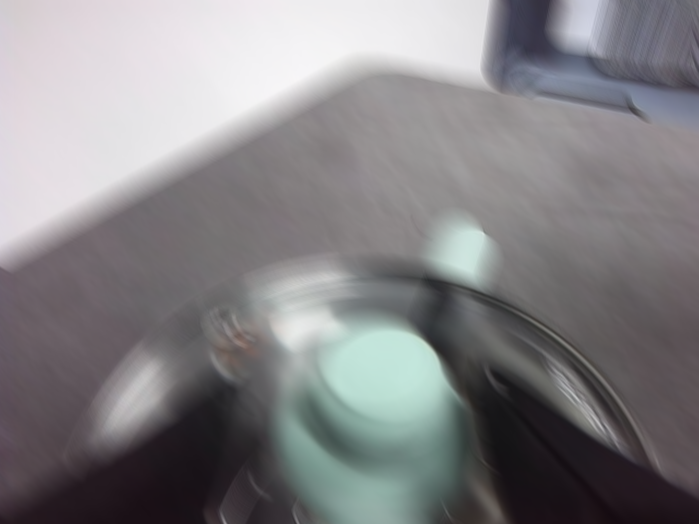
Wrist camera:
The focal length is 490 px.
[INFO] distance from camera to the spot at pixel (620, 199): 0.497 m
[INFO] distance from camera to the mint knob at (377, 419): 0.102 m
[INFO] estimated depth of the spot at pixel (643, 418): 0.310 m
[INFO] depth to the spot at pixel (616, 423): 0.143 m
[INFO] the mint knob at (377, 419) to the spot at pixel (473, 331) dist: 0.088 m
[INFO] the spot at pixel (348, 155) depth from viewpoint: 0.575 m
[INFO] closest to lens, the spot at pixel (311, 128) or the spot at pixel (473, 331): the spot at pixel (473, 331)
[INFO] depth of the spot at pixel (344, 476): 0.111 m
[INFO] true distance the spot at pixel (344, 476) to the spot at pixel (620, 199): 0.481 m
